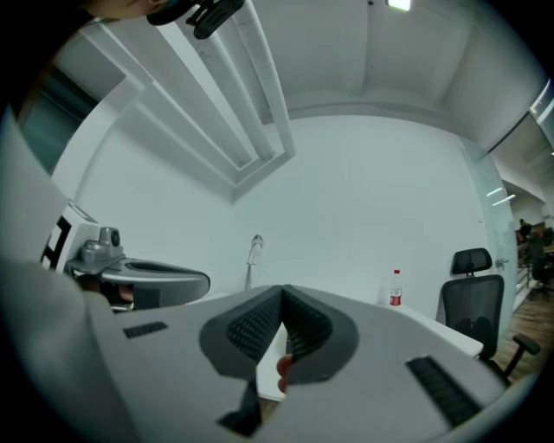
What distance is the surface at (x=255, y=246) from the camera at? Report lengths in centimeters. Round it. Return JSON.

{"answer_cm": 59}

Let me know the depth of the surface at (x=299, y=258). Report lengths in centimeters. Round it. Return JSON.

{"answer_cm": 81}

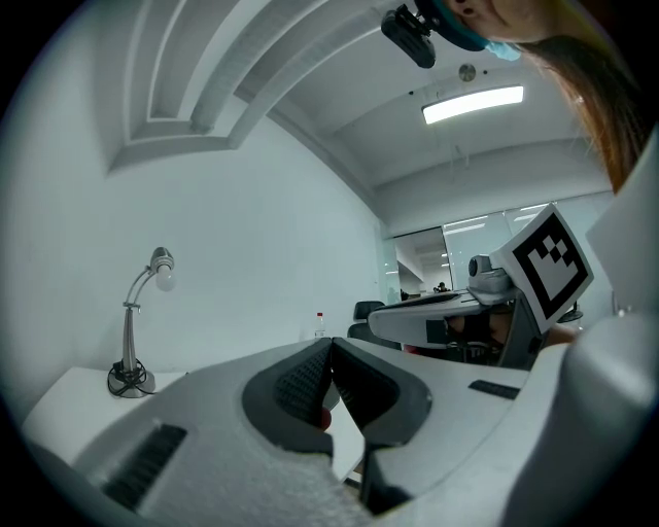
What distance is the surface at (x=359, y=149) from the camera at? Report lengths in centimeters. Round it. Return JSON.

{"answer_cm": 219}

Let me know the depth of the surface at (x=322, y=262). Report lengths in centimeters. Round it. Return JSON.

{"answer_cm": 115}

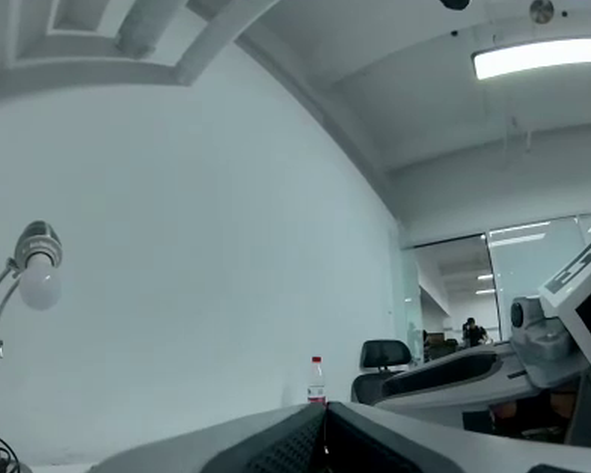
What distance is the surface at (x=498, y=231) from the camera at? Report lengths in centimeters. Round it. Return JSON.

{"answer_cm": 207}

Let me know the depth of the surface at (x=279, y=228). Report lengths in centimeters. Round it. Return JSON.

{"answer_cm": 94}

